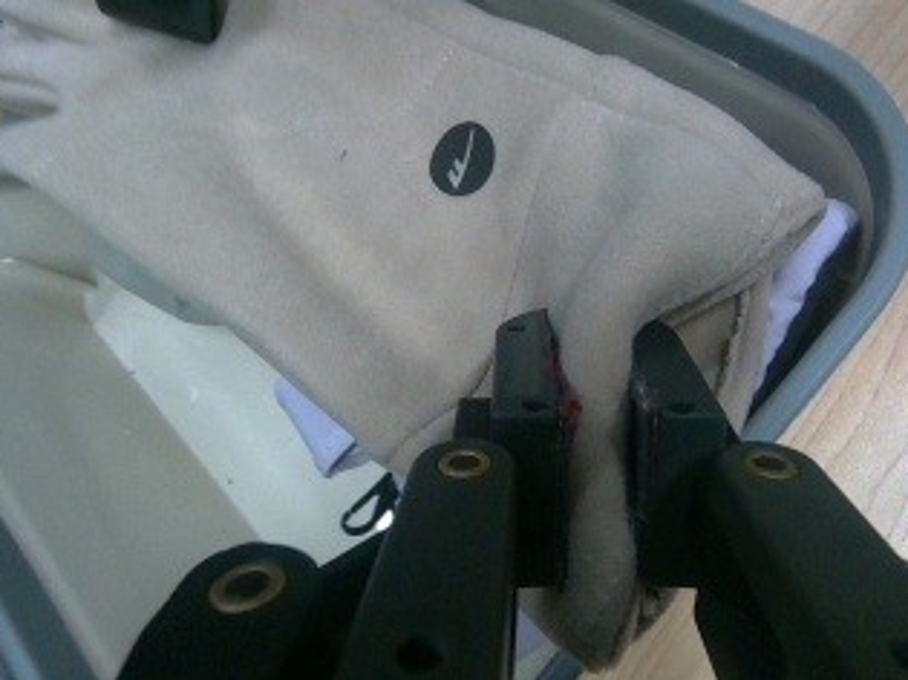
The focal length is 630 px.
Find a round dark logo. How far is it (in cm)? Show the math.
Position in the image: (465, 154)
Opposite edges: (444, 188), (482, 131)
Apparent span = √((482 − 444)² + (188 − 131)²) = 69 px
True span ≈ 1.4 cm
Distance from the camera = focal length × true span ÷ apparent span = 630 × 1.4 ÷ 69 = 12.8 cm
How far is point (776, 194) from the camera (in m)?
0.093
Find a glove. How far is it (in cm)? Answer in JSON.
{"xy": [387, 174], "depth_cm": 13.1}
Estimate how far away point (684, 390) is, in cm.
8.0
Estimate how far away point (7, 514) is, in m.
0.155
